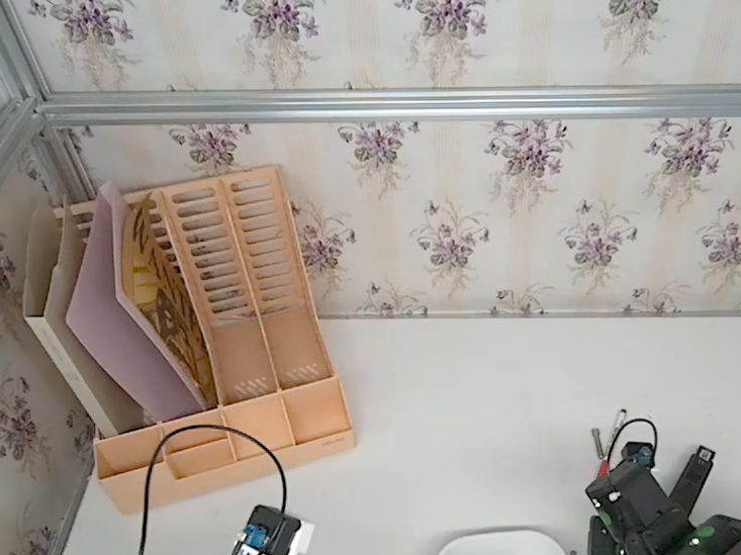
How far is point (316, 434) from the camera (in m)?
1.030
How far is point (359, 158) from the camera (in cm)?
106.5
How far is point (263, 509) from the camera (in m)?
0.558
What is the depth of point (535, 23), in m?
0.928
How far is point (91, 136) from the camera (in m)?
1.027
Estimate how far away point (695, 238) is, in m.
1.173
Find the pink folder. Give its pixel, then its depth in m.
(93, 305), 0.839 m
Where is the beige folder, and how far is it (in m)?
(57, 238), 0.886 m
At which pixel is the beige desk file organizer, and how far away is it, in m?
(222, 263), 1.112 m
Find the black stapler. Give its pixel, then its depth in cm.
(686, 491), 98.8 cm
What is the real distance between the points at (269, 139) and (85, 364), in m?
0.407
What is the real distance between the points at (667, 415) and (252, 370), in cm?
63.6
